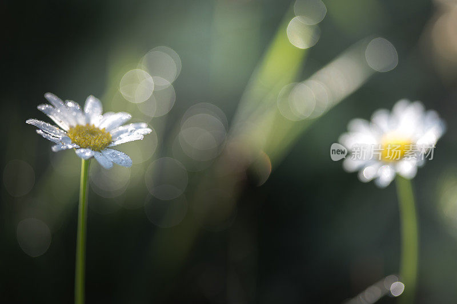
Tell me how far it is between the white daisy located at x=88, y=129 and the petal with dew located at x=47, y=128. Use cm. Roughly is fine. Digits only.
1

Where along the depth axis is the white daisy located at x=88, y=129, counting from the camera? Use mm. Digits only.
127

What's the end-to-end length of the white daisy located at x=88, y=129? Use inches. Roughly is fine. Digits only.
1

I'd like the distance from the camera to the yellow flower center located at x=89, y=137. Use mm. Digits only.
124

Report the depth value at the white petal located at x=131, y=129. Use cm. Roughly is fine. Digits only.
13

